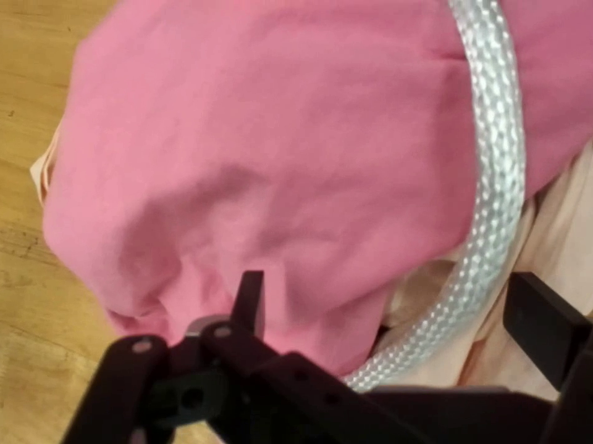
<question>Estimate how far from the lens the surface at (218, 419) is. (Unit: mm) No need to be exact. Don't use digits.</question>
<answer>One hundred fourteen millimetres</answer>
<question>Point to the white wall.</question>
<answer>No white wall in view</answer>
<question>Give the pixel coordinates of the peach cloth.</question>
<answer>(590, 235)</answer>
<question>Give an estimate of the distance between the pink cloth @ (288, 135) and the surface at (504, 31). (Unit: mm) No need to be exact. Don't use digits.</question>
<answer>Seventy-one millimetres</answer>
